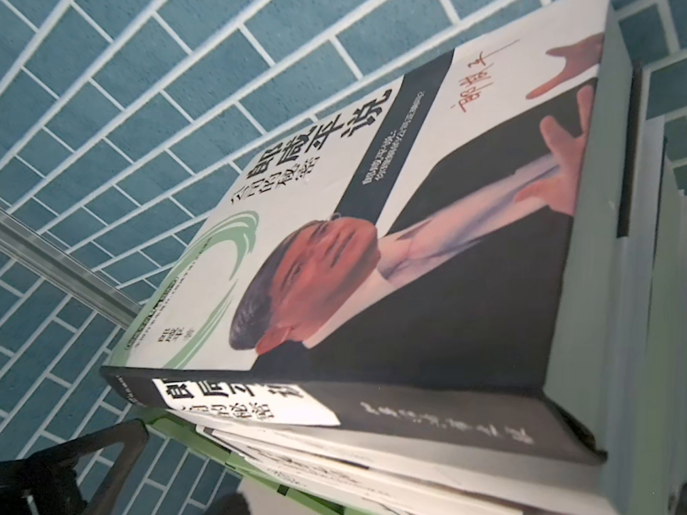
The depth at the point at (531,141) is 14 centimetres.
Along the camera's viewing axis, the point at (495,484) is 14 centimetres out.
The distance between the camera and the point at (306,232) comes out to 22 centimetres.
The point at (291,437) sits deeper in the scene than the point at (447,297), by 9 centimetres.
